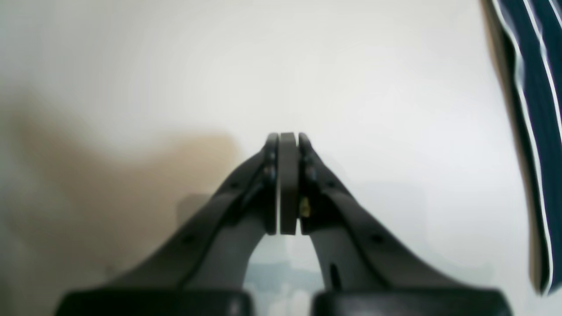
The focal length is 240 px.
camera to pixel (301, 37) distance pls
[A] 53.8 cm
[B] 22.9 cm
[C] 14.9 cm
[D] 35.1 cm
[C]

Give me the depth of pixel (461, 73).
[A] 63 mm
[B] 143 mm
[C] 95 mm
[B]

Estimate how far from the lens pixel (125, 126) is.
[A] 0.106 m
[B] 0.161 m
[B]

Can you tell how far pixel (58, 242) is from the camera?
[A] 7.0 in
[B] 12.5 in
[A]

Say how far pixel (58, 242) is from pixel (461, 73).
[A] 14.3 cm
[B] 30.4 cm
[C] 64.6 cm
[B]

